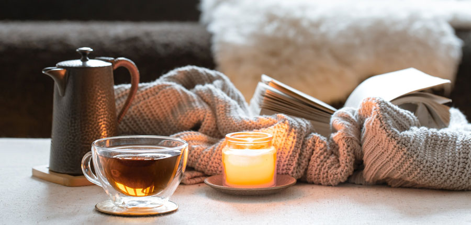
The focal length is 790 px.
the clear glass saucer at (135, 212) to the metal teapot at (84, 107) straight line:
20.5cm.
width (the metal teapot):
16.5cm.
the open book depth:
119.1cm.
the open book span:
29.2cm.
